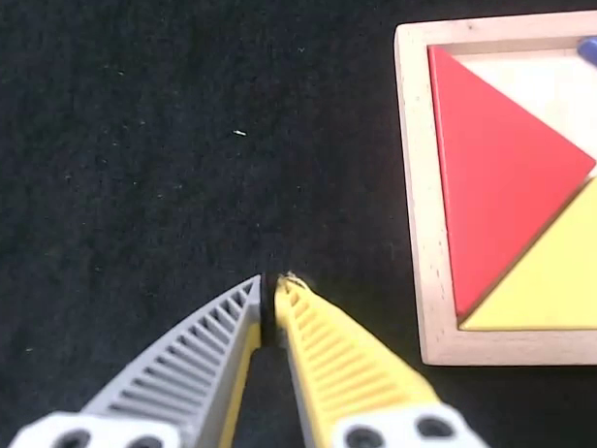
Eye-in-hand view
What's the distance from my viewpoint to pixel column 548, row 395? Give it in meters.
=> ~0.133 m
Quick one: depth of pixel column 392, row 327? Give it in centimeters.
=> ~14.2 cm
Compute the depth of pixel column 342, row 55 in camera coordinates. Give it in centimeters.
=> ~16.6 cm
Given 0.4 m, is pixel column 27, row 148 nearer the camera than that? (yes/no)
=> yes
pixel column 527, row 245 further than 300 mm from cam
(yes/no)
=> no
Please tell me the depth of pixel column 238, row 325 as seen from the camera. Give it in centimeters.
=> ~10.6 cm
